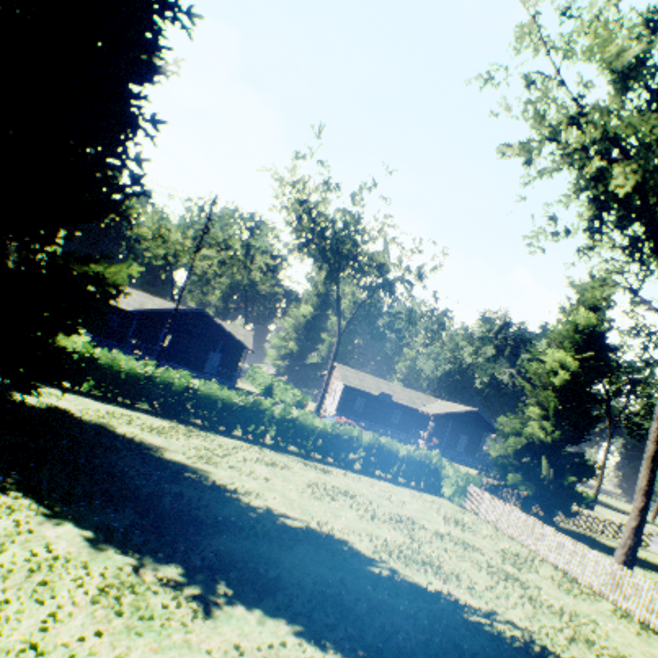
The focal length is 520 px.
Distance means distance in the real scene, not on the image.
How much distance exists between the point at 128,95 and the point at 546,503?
2806 centimetres

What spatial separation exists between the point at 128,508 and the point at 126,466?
3588 millimetres

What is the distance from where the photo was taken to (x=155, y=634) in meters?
7.15

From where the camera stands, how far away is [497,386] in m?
71.7

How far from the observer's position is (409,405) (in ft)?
206

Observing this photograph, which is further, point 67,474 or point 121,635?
point 67,474

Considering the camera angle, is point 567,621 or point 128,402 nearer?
point 567,621

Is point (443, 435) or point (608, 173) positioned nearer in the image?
point (608, 173)

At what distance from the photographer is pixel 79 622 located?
6966 millimetres

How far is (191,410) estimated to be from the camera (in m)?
27.4

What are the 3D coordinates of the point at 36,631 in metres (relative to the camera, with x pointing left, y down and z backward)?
(3.56, 3.76, -6.57)

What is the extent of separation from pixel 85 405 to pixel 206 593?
15.6 metres

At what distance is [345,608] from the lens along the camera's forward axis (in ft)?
31.6

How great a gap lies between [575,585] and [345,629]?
1246 centimetres

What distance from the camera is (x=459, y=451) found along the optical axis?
65.4 m

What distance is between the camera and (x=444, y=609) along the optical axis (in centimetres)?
1097

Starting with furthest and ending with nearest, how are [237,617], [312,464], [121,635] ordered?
[312,464] > [237,617] > [121,635]

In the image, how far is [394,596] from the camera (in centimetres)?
1097

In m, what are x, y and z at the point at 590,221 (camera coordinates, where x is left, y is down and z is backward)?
(-12.06, -4.87, -23.31)

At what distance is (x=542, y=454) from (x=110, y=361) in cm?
2441

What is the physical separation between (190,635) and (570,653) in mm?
8568

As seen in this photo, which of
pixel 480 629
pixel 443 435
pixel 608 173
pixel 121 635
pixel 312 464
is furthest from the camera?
pixel 443 435

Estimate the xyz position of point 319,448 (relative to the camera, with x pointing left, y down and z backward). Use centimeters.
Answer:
(41, 637, -2716)
